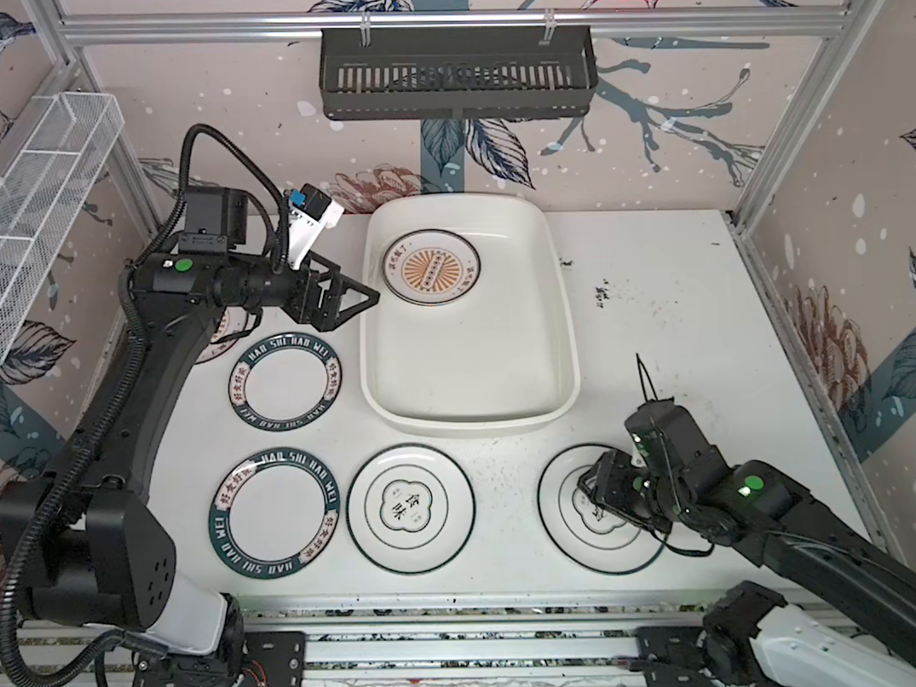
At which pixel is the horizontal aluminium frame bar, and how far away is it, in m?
(83, 27), 0.935 m
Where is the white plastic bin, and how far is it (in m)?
(466, 308), 1.087 m
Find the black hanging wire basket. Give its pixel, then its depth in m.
(368, 74), 0.956 m
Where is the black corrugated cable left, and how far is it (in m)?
(111, 396), 0.476 m
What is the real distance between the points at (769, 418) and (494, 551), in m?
0.48
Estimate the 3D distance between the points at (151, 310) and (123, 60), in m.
0.66
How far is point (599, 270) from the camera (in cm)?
116.0
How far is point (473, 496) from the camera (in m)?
0.87
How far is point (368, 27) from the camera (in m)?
0.92
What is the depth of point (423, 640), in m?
0.78
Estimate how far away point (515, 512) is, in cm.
87.1
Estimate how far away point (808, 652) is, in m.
0.59
